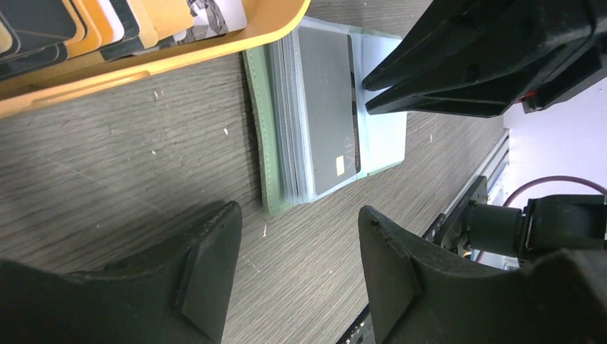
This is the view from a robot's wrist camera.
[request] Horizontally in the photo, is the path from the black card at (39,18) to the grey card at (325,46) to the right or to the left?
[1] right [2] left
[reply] 1
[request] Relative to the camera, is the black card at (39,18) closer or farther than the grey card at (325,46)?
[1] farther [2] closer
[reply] 2
